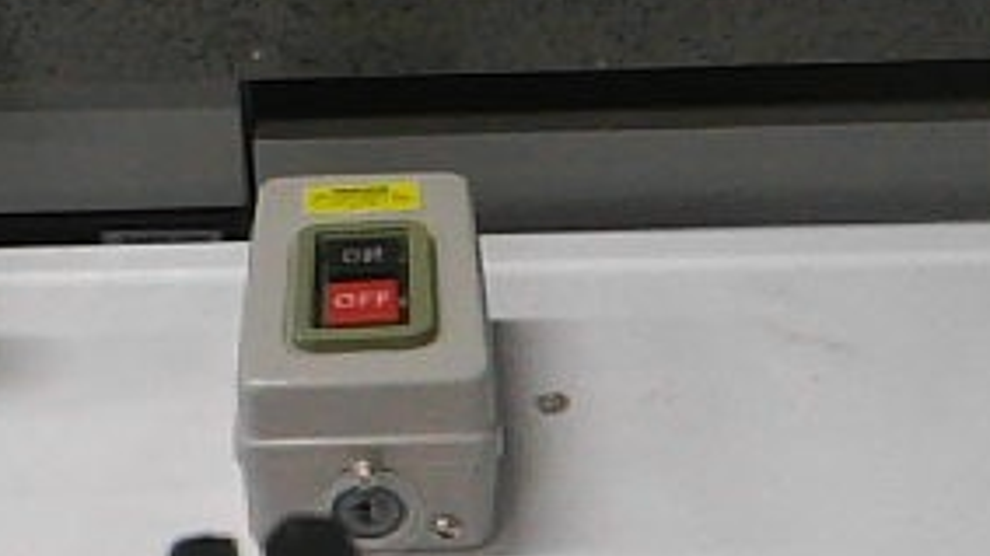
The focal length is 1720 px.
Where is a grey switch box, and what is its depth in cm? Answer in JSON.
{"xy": [362, 358], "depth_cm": 38.0}
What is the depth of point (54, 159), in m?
0.534
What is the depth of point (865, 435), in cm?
42.5
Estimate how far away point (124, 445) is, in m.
0.442
